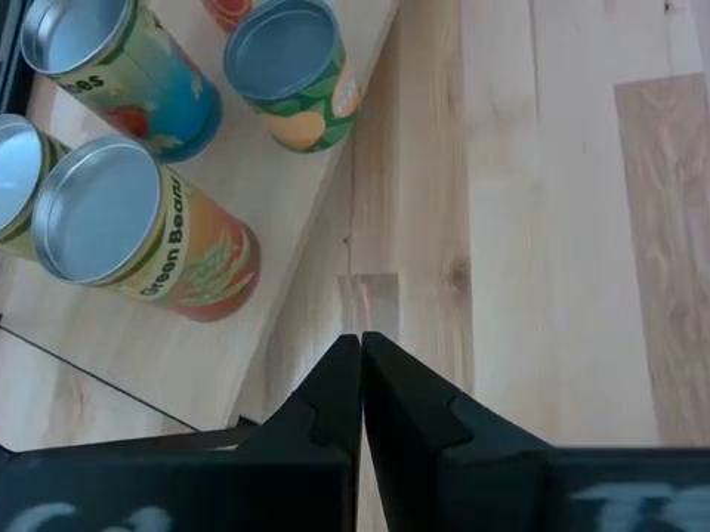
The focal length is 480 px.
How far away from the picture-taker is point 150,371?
276 millimetres

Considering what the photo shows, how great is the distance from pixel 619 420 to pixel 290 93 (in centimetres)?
23.8

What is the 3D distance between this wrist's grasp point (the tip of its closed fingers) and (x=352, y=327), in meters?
0.19

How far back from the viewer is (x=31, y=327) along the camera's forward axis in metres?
0.31

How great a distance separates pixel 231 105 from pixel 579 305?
9.69 inches

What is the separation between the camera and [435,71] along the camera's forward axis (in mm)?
336

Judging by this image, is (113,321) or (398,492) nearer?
(398,492)

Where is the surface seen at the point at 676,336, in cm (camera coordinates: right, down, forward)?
(16.7, 3.7, 26.3)

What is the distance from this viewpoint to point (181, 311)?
246 mm

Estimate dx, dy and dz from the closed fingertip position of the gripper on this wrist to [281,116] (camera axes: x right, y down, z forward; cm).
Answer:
(-4.0, -10.1, 14.5)

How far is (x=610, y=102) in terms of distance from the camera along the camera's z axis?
30.4 centimetres

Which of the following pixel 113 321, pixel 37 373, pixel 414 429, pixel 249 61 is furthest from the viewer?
pixel 37 373

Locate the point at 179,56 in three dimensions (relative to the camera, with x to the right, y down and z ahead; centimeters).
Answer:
(-10.0, -12.0, 26.6)

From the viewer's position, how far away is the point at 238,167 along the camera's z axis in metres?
0.30

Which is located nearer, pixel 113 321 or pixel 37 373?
pixel 113 321

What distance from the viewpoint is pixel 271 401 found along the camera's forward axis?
302mm

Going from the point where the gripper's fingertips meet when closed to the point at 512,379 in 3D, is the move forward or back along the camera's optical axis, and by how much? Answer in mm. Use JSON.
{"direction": "forward", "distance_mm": 165}

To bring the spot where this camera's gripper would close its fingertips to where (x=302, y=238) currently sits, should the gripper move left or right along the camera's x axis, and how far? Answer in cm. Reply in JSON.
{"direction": "left", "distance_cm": 3.2}

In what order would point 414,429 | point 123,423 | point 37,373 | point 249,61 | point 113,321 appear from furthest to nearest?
point 37,373 > point 123,423 > point 113,321 > point 249,61 > point 414,429

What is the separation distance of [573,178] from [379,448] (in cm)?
25.9

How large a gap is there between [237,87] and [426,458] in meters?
0.23

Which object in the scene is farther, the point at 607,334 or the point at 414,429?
the point at 607,334

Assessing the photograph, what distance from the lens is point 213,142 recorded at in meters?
0.31

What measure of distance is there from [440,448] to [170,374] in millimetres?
248

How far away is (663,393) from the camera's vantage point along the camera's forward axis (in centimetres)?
25.7

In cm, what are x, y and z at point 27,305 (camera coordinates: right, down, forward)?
(-22.7, 2.7, 31.1)

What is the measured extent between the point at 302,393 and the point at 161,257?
0.14m
